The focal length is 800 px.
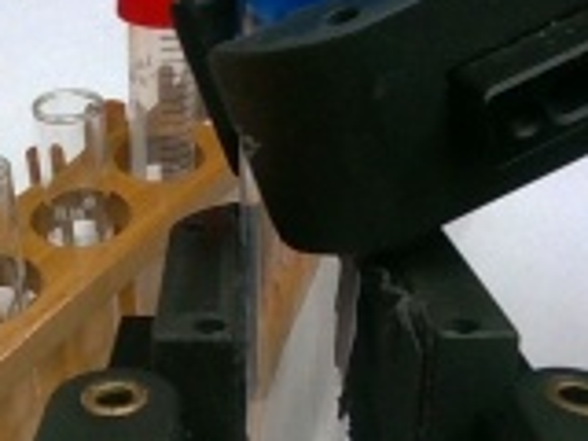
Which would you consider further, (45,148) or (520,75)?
(45,148)

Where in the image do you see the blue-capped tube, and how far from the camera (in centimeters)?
(295, 354), 8.5 centimeters

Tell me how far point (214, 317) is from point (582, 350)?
9.10 inches

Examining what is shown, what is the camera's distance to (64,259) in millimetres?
166

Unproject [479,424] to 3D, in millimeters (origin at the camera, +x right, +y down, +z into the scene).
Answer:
(17, 19, 77)

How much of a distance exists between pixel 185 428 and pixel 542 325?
23.4 centimetres

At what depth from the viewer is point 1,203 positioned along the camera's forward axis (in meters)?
0.149

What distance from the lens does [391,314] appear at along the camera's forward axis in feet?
0.263

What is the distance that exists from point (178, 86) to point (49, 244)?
0.156ft

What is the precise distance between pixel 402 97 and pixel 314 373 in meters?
0.033

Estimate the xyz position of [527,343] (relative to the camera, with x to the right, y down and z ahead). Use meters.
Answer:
(0.079, 0.043, 0.281)

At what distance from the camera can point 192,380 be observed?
0.247ft

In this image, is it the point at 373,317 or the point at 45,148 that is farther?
the point at 45,148

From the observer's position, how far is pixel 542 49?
0.074 metres

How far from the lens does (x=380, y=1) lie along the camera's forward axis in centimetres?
6.7

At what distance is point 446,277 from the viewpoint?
8.3 centimetres

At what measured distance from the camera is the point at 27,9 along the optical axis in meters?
0.468

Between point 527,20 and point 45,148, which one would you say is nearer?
point 527,20
